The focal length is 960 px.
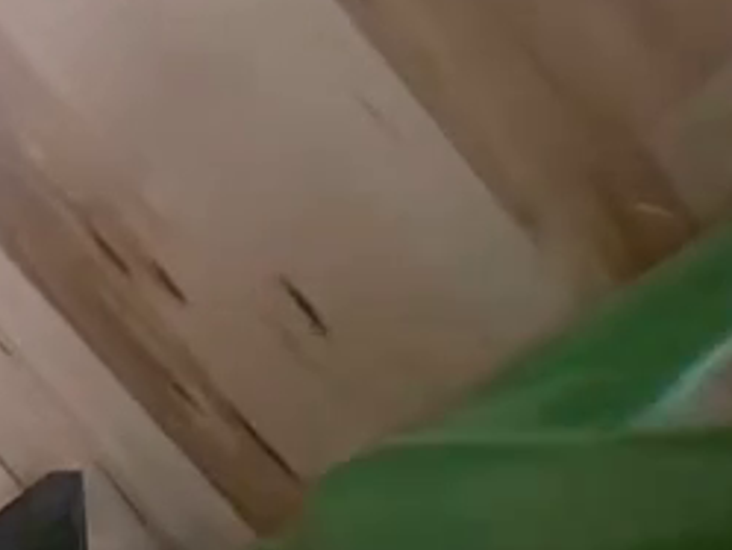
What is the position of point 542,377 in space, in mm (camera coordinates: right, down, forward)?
(18, 11, 104)

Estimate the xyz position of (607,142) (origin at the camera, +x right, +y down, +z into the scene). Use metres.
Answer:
(0.023, -0.013, 0.102)

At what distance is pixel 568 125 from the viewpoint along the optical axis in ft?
0.332

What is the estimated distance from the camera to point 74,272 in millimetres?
101

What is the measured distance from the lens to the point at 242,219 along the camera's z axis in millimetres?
101

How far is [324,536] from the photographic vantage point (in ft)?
0.332

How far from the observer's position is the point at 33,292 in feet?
0.332

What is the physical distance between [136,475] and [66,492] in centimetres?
1.2

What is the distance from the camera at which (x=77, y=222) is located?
0.100m

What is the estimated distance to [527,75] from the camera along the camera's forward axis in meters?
0.100

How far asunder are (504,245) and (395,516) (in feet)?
0.098

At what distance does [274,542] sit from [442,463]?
0.074ft

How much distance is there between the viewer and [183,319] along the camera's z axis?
0.103 m

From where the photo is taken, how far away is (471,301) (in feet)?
0.341

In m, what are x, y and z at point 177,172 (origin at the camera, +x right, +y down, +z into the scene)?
(-0.020, -0.011, 0.100)
